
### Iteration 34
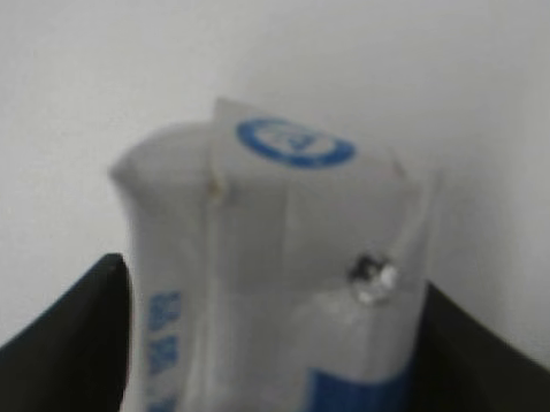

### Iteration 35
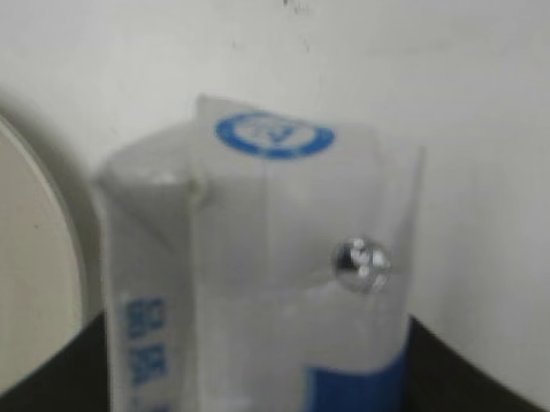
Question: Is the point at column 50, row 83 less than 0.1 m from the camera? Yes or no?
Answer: No

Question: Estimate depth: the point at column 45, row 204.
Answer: Measured from the camera, the point at column 45, row 204 is 0.200 m away.

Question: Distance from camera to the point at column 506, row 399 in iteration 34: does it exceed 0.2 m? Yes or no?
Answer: No

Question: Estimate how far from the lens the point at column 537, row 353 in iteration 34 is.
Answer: The point at column 537, row 353 in iteration 34 lies at roughly 0.144 m from the camera.

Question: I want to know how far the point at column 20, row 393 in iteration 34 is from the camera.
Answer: The point at column 20, row 393 in iteration 34 sits 0.071 m from the camera.

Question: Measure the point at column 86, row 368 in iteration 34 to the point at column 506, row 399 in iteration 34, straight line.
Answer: Between the point at column 86, row 368 in iteration 34 and the point at column 506, row 399 in iteration 34, the distance is 0.058 m.

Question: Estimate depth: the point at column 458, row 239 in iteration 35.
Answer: From where the picture was taken, the point at column 458, row 239 in iteration 35 is about 0.205 m away.

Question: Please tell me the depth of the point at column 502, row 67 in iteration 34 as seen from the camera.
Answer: The point at column 502, row 67 in iteration 34 lies at roughly 0.135 m from the camera.

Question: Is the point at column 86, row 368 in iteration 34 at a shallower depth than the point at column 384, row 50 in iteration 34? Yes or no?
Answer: Yes

